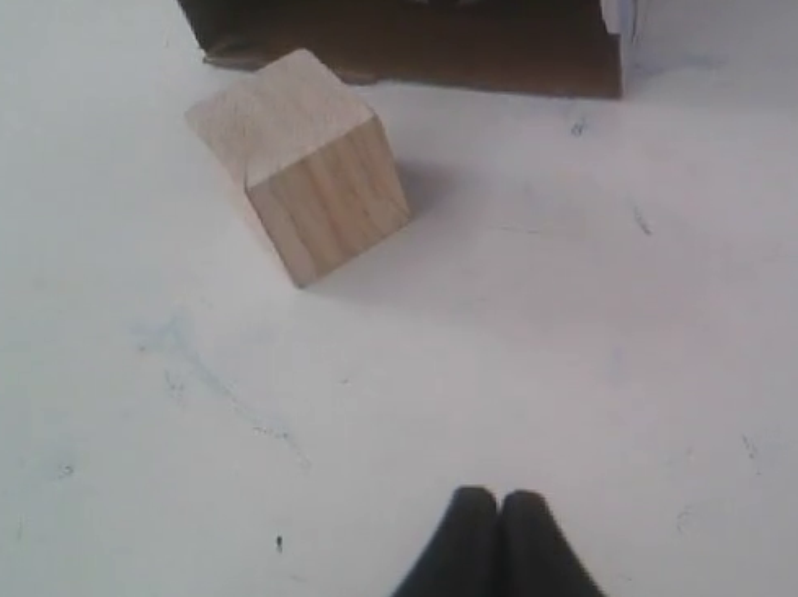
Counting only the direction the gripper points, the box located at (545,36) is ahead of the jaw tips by 14 inches.
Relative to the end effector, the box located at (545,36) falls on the right.
